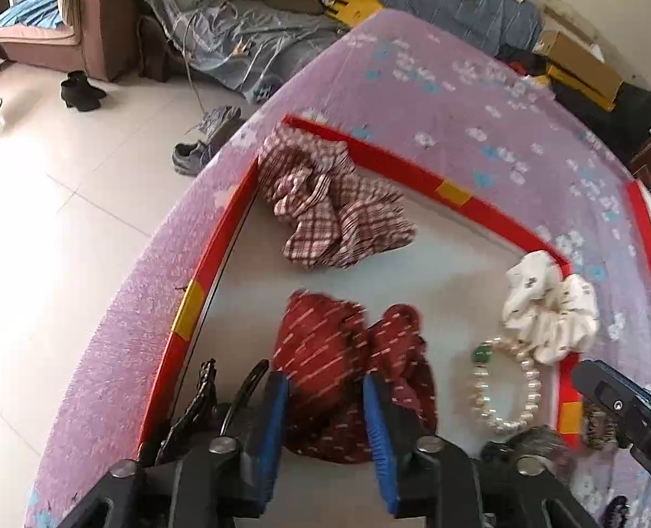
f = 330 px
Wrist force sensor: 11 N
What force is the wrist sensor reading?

11 N

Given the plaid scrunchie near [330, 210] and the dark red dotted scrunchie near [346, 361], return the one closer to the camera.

dark red dotted scrunchie

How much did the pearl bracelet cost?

Can't tell from the photo.

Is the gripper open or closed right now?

The gripper is open, with a gap between its two jaws.

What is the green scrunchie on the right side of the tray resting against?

The scrunchie on the right side is white, not green, and it rests against the tray's red and yellow edge.

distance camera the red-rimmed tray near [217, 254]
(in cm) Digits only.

15.9

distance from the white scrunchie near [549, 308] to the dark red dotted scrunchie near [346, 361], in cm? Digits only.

17.6

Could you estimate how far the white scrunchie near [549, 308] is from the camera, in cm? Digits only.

20.5

